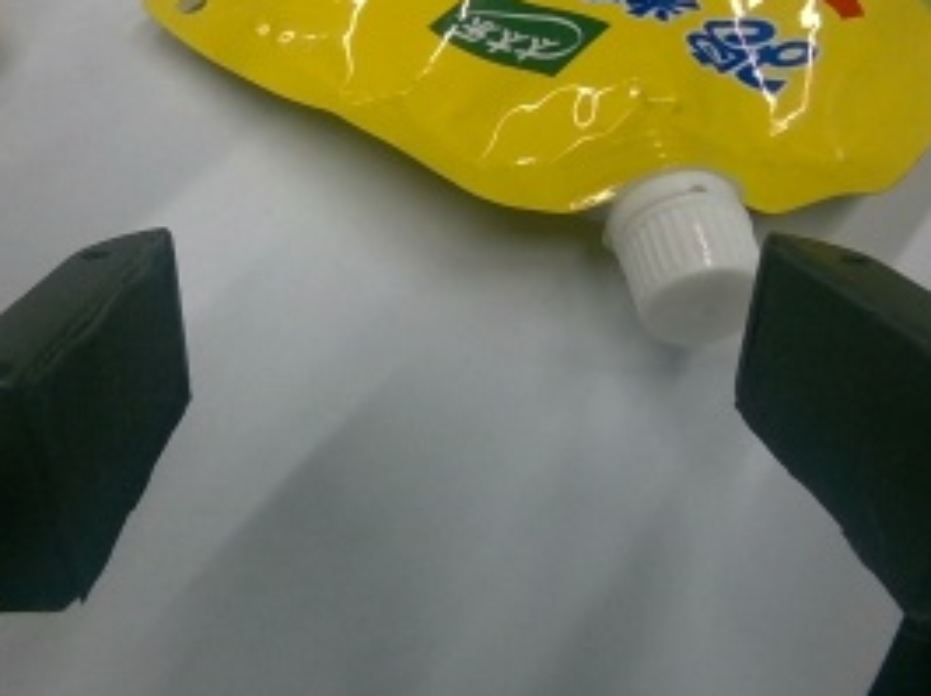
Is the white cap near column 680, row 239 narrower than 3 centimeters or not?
yes
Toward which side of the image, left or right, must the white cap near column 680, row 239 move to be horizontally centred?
left
